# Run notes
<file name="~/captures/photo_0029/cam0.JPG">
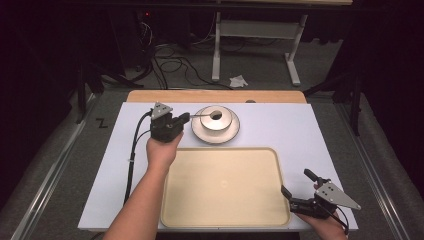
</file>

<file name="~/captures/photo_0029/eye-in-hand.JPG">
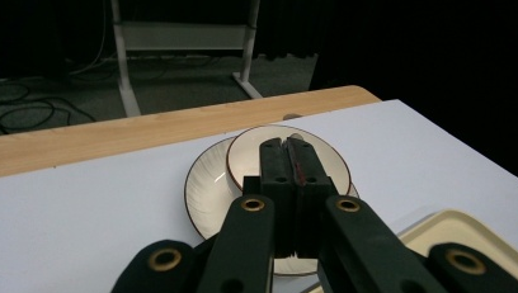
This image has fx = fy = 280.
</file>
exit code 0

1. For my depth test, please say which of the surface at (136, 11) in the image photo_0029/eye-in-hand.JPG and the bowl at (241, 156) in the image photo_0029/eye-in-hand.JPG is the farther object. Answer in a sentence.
I think the surface at (136, 11) in the image photo_0029/eye-in-hand.JPG.
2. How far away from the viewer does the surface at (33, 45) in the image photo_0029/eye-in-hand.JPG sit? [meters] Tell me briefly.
Roughly 1.25 m.
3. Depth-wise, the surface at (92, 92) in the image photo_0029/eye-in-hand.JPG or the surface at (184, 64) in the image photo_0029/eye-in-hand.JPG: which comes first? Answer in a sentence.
That would be the surface at (92, 92) in the image photo_0029/eye-in-hand.JPG.
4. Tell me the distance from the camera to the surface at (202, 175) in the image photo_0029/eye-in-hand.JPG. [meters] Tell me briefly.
0.29 m or so.
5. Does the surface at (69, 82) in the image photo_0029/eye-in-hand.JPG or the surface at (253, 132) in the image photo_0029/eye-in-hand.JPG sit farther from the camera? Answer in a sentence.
The surface at (69, 82) in the image photo_0029/eye-in-hand.JPG sits farther back.
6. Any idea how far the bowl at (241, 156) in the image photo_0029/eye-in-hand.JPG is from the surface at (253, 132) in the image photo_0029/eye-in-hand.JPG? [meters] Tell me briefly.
Straight line: 0.03 m.
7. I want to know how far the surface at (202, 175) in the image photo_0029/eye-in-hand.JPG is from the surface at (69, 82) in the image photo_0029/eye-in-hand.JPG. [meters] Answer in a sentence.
It comes to 1.80 m.
